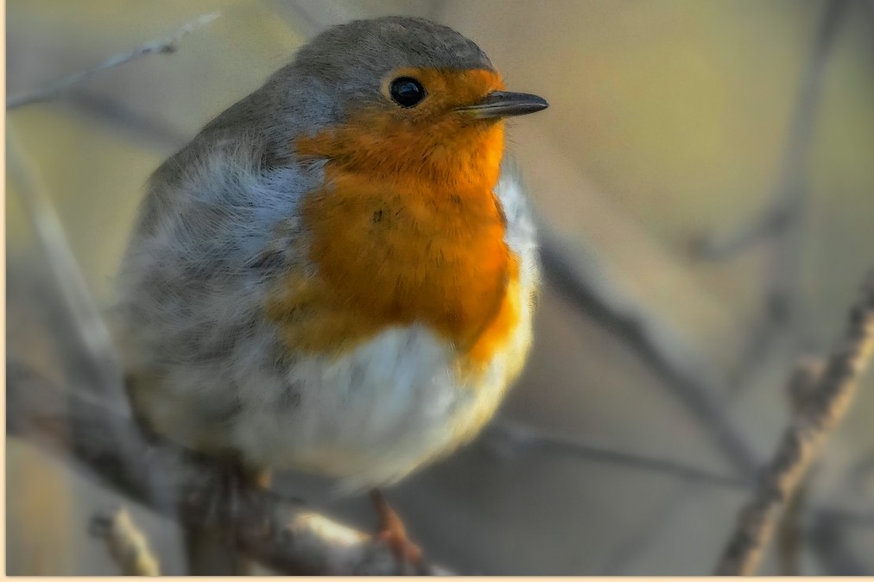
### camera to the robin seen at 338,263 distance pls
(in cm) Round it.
Approx. 30 cm.

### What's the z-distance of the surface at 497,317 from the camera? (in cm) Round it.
Approx. 32 cm.

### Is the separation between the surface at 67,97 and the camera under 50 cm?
Yes.

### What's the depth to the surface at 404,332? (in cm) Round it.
Approx. 31 cm.

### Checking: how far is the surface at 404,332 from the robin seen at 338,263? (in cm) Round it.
Approx. 2 cm.

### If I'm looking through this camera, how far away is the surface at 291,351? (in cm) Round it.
Approx. 30 cm.

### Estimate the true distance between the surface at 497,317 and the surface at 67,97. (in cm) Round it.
Approx. 10 cm.

